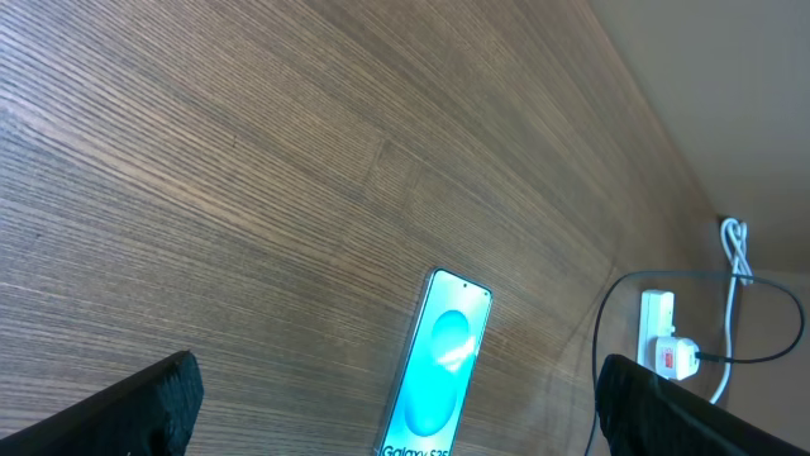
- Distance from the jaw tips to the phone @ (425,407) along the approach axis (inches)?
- 5.6 inches.
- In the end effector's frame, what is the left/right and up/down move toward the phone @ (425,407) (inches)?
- 0.6 inches right, then 7.0 inches down.
